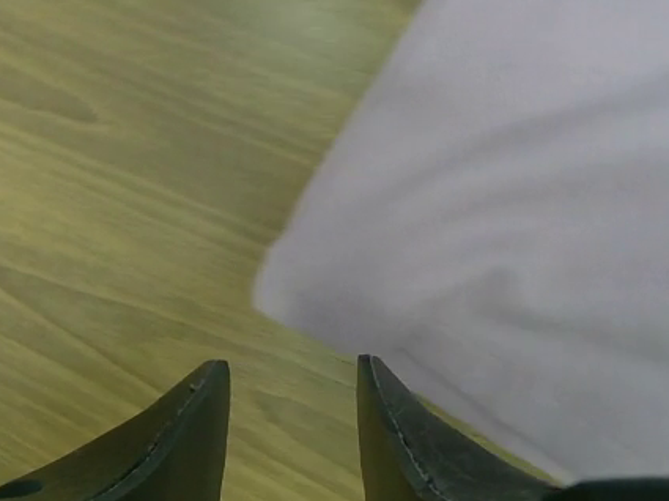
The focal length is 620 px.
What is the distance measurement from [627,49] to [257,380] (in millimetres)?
147

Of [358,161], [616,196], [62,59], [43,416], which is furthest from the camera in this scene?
[43,416]

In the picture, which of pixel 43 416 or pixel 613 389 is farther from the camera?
pixel 43 416

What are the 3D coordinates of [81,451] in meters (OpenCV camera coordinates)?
(-0.037, 0.029, 0.088)

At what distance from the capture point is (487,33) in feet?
0.575

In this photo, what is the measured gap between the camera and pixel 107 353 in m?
0.228

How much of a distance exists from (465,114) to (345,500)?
0.431 feet

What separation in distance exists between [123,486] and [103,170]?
164 millimetres

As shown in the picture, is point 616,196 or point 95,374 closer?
point 616,196

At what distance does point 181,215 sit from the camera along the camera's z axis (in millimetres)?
210

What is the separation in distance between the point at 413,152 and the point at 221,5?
0.075 metres

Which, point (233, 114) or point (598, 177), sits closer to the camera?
point (598, 177)

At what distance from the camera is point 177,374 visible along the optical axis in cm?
22.0

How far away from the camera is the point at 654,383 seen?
17.5 cm

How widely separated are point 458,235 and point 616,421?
0.231ft

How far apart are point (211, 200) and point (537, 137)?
0.336 ft

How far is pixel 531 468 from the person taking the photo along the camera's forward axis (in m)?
0.188

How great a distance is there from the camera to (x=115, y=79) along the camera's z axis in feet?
0.689

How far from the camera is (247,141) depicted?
0.200m

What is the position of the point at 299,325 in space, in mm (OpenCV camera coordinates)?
(-11, 25, 204)

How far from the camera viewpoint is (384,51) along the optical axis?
18.4 centimetres

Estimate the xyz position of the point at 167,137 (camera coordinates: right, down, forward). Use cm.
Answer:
(-5.6, -3.7, 20.8)

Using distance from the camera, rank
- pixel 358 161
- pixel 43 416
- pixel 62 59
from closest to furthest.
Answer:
pixel 358 161, pixel 62 59, pixel 43 416
